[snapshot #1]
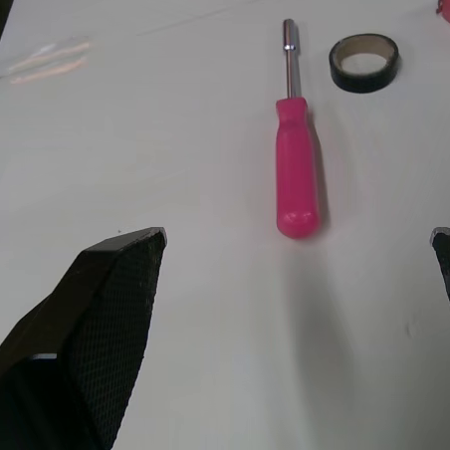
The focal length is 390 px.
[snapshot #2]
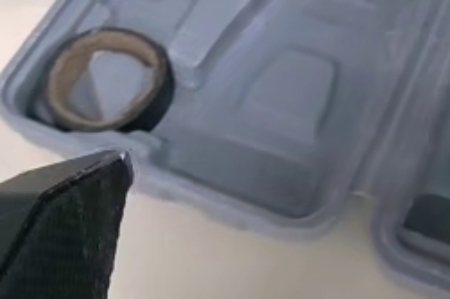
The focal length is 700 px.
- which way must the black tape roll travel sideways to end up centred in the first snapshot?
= left
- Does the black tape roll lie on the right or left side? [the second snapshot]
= left
